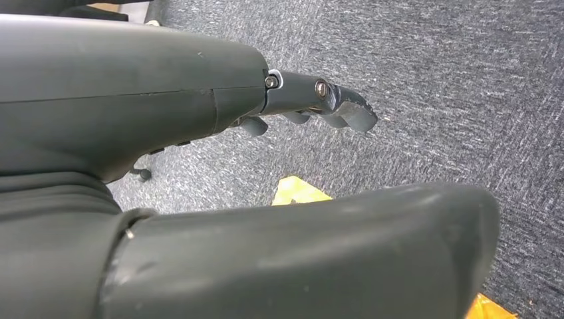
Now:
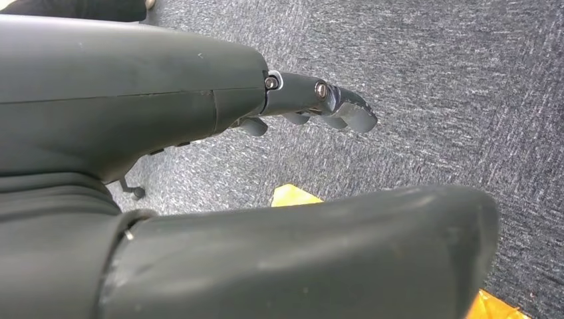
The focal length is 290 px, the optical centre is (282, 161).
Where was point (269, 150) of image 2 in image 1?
[275, 140]
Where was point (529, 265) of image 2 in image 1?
[531, 273]
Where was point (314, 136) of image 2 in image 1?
[322, 129]
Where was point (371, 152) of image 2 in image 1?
[378, 149]
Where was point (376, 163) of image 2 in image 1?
[383, 160]
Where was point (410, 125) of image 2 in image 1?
[420, 125]
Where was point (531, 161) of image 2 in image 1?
[542, 169]
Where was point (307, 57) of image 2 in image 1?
[319, 48]
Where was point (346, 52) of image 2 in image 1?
[359, 44]
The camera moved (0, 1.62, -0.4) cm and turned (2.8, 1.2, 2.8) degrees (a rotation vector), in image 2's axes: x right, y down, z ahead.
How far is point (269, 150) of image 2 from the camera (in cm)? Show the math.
In image 1: (275, 140)
Lens distortion: small
With the camera's turn undone = (275, 140) rotated by (-2.8, -1.2, -2.8) degrees = (268, 155)
Shift in y = 155 - 150 = 5 px, too small to triangulate
Depth ≈ 93.6 cm
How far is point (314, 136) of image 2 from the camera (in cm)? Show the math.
In image 1: (322, 129)
Lens distortion: small
With the camera's turn undone = (322, 129) rotated by (-2.8, -1.2, -2.8) degrees = (314, 142)
Shift in y = 142 - 136 = 6 px, too small to triangulate
Depth ≈ 83.0 cm
